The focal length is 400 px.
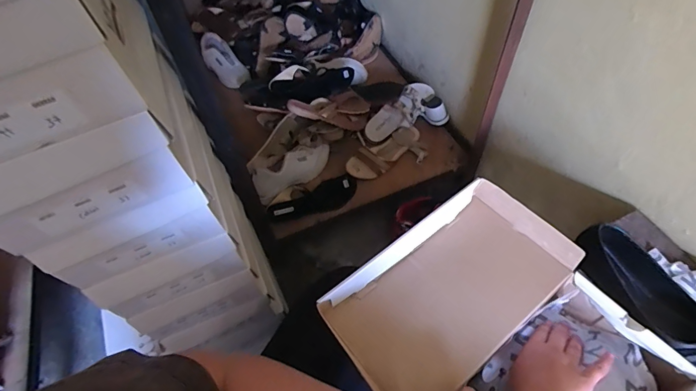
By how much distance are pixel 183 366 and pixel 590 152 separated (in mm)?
736

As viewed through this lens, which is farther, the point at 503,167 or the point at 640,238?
the point at 503,167

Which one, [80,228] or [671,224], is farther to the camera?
[671,224]

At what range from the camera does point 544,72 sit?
0.752m

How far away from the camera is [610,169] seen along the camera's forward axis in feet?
2.294

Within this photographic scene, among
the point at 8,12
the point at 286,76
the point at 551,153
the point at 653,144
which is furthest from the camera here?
the point at 286,76

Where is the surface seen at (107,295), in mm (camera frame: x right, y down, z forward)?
(-266, 111, 441)

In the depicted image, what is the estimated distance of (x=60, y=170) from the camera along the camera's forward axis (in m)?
0.297

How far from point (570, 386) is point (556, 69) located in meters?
0.551

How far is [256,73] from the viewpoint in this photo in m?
1.295

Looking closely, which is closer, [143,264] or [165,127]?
[165,127]

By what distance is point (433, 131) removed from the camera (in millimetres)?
1139

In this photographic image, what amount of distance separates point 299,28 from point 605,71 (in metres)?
0.856

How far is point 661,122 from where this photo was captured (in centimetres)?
58.6

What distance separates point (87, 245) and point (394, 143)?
0.839 metres

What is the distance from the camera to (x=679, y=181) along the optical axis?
1.935ft

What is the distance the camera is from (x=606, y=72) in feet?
2.106

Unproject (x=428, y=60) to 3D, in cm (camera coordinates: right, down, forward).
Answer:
(23.4, -39.2, 115.7)

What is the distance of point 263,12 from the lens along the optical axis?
4.679 feet

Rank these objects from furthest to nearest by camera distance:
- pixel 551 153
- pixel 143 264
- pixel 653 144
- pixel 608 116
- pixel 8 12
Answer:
1. pixel 551 153
2. pixel 608 116
3. pixel 653 144
4. pixel 143 264
5. pixel 8 12

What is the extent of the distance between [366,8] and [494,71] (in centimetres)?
72.8

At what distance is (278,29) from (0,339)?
1.106m

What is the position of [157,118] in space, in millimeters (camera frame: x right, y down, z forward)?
(-146, -59, 305)
